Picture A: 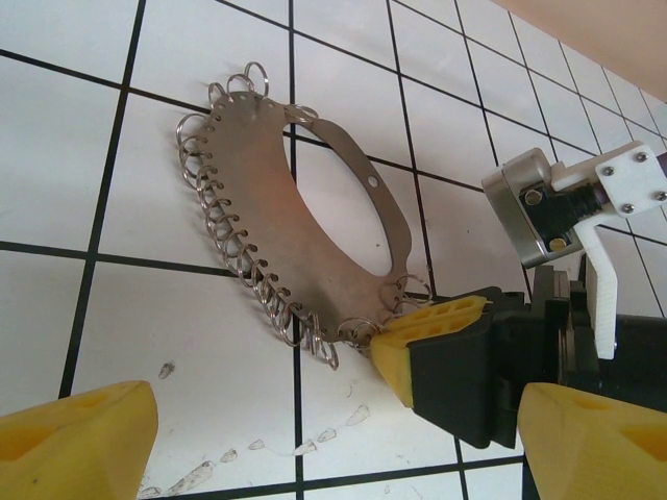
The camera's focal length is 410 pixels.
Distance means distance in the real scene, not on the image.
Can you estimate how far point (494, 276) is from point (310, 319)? 6.4 in.
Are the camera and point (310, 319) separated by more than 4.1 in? Yes.
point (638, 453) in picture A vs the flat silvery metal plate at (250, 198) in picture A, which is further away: The flat silvery metal plate at (250, 198) in picture A.
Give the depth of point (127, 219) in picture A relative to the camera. 7.8 in.
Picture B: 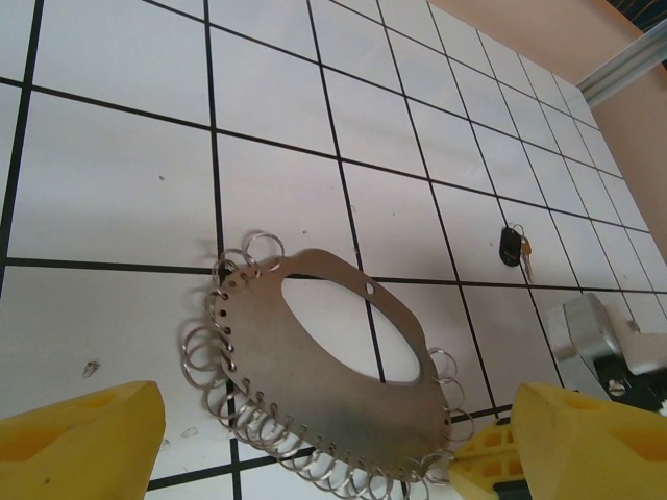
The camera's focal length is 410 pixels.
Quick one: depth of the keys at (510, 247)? 15.7 in.
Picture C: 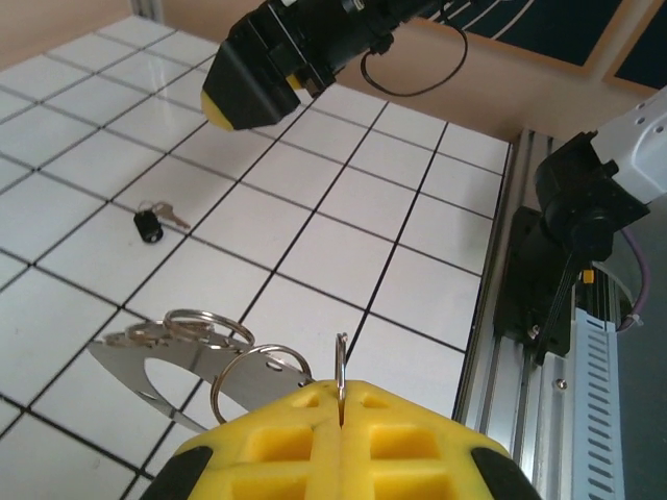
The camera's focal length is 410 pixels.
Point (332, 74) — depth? 11.4 in.
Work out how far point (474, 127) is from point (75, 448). 27.0 in.
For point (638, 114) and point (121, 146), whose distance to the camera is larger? Point (121, 146).
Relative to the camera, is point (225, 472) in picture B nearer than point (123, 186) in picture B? Yes.
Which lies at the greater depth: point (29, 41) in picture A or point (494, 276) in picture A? Point (494, 276) in picture A.
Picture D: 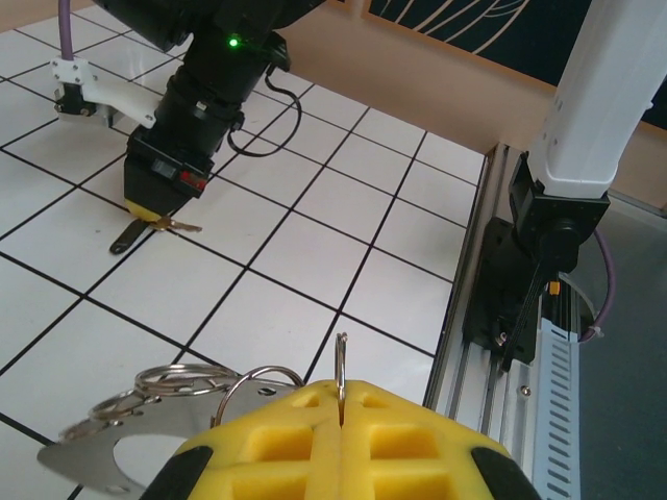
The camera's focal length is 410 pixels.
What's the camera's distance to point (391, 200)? 20.5 in.
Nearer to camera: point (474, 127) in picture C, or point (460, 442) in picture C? Point (460, 442) in picture C.
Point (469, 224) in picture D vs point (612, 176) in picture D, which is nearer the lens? Point (612, 176) in picture D.
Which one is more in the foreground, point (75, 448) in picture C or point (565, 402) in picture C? Point (75, 448) in picture C.
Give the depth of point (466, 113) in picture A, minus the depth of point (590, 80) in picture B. -15.6 in.
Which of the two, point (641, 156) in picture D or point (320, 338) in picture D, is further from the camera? Point (641, 156) in picture D.
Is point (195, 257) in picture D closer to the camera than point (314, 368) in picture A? No.
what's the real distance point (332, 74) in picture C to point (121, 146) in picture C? 13.2 in.
